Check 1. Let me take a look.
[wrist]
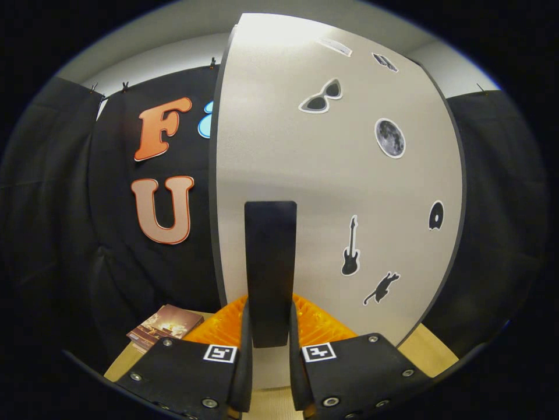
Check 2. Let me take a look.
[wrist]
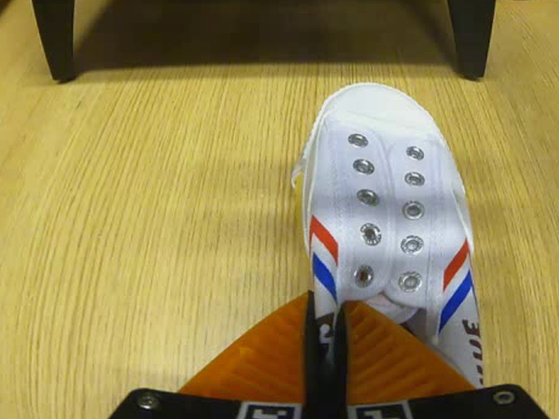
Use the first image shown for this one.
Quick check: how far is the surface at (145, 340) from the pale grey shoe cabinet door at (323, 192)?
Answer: 34 cm
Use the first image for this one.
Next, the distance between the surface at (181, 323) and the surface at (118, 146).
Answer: 89 cm
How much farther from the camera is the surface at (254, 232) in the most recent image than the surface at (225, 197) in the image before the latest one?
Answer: 7 cm
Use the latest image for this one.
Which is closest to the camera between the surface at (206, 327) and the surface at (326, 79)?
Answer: The surface at (206, 327)
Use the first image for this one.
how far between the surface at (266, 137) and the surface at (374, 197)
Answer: 11 cm
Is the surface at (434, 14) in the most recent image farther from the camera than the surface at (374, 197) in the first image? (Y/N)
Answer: Y
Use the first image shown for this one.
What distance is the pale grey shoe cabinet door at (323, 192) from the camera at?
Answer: 15 cm
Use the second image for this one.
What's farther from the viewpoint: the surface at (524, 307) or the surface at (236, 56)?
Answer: The surface at (236, 56)
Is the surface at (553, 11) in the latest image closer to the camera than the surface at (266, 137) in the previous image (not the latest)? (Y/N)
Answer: N
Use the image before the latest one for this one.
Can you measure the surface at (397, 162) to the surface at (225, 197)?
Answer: 16 cm
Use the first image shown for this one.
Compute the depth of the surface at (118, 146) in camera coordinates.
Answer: 60 cm
